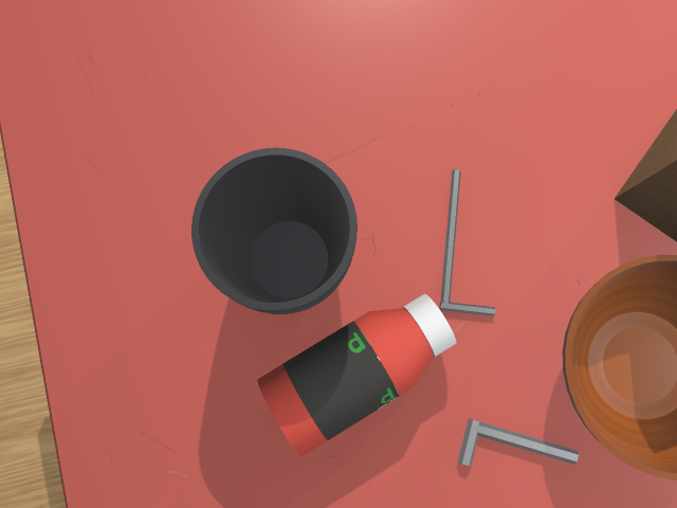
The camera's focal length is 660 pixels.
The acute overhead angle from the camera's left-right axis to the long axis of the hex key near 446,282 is 83 deg.
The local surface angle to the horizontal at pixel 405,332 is 28 deg.
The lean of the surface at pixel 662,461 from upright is 20 deg.
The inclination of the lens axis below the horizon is 80 deg.
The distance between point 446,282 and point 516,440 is 0.09 m.
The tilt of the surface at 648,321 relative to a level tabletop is 4 deg.
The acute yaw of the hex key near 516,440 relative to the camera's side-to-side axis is 16 deg.
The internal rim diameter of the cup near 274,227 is 0.06 m.
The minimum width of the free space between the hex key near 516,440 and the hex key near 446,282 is 0.06 m.
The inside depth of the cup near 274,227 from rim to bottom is 0.08 m.
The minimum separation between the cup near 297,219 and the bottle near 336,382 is 0.02 m.
